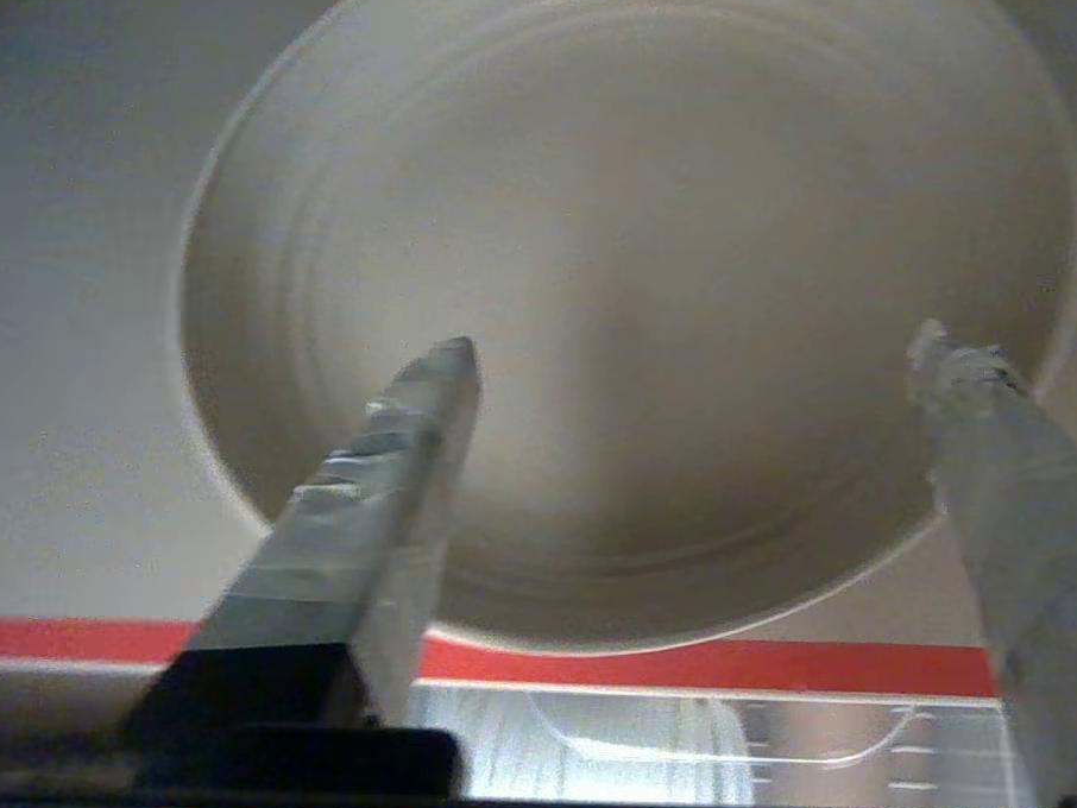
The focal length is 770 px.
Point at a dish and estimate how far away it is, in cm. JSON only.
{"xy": [638, 290], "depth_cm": 19.7}
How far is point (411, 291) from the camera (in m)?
0.202
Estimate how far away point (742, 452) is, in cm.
17.3
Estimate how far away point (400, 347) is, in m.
0.195
